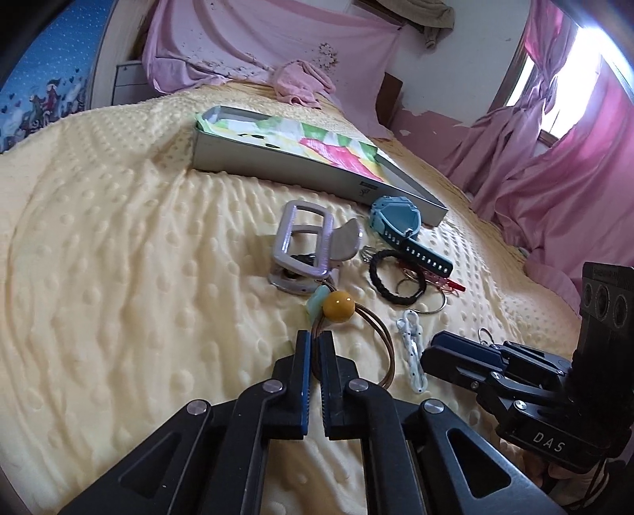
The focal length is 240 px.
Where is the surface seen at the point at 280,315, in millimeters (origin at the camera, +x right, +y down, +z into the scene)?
(-18, 21, 130)

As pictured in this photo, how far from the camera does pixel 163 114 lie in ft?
0.90

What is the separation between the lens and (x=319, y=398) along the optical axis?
10.4cm

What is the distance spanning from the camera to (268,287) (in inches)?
5.53

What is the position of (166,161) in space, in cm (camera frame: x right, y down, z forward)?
(-13.7, -10.7, 17.8)

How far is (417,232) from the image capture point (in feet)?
0.71

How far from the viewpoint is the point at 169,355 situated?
90 mm

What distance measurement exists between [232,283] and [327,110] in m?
1.23

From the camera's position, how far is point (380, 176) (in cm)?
43.1

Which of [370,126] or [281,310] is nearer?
[281,310]

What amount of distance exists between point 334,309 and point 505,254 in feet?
2.78

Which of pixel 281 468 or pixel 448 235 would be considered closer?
pixel 281 468

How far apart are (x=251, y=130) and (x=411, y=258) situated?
12.90 inches

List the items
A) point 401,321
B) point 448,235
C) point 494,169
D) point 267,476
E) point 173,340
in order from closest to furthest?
point 267,476 < point 173,340 < point 401,321 < point 448,235 < point 494,169

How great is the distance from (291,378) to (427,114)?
182.6 centimetres

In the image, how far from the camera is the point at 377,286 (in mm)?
174

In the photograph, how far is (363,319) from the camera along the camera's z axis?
150 millimetres

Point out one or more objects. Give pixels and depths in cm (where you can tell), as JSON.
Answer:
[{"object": "yellow bead", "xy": [337, 304], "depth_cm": 13.1}, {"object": "yellow dotted blanket", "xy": [119, 237], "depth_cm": 10.6}, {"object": "white chain", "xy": [412, 348]}]
